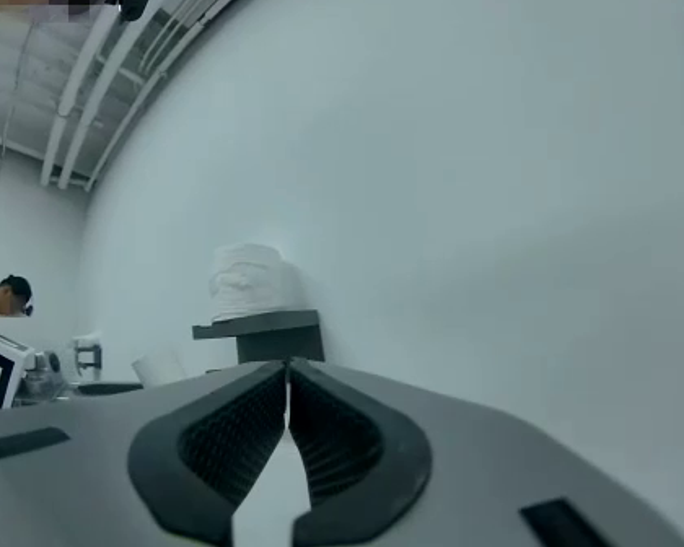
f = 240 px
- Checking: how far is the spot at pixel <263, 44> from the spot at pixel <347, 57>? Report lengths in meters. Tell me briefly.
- Around 0.379 meters, point to point.
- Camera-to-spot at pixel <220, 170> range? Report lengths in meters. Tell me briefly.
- It's 0.498 meters away.
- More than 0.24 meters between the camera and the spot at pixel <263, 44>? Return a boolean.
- True
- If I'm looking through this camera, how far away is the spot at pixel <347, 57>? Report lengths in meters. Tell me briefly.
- Around 0.373 meters.
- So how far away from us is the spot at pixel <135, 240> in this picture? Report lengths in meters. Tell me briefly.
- Somewhere near 0.696 meters.
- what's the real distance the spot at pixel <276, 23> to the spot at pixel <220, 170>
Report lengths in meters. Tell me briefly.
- approx 0.534 meters
